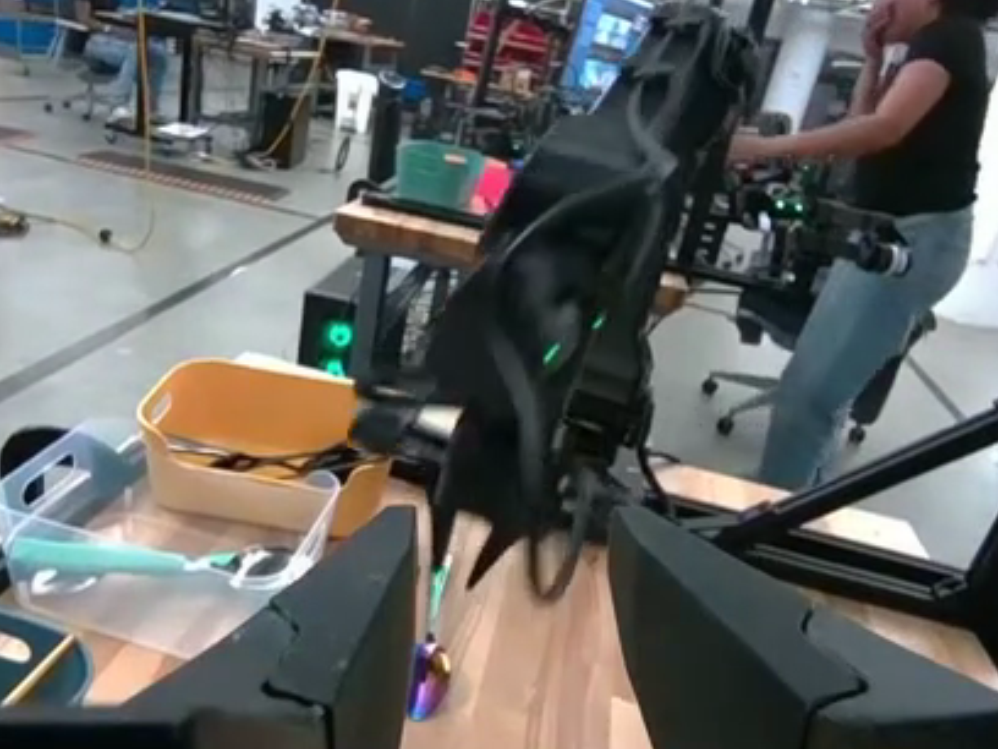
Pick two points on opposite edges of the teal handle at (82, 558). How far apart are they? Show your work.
Real span ≈ 11.0 cm
Endpoints: (12, 552), (190, 568)
Span in the image = sqrt((190 - 12)^2 + (568 - 552)^2) = 179 px
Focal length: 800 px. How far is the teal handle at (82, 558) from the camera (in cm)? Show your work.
Distance = focal length * real span / span in the image = 800 * 11.0 / 179 = 49.2 cm
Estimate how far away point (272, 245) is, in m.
4.31
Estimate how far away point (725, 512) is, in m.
0.75
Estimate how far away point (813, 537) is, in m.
0.74
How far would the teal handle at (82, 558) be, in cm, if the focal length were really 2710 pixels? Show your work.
Distance = focal length * real span / span in the image = 2710 * 11.0 / 179 = 166.5 cm
